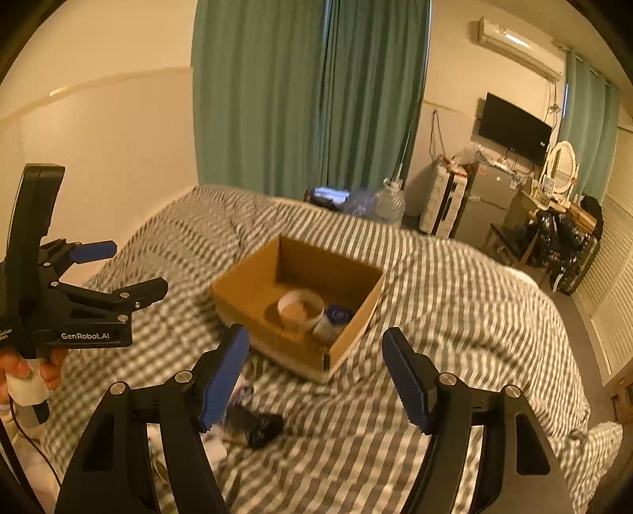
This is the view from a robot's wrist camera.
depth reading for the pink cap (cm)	Not found.
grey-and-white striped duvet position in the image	(454, 300)
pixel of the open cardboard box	(253, 292)
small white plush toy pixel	No small white plush toy visible.
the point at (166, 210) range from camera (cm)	62.1
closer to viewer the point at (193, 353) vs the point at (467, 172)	point at (193, 353)
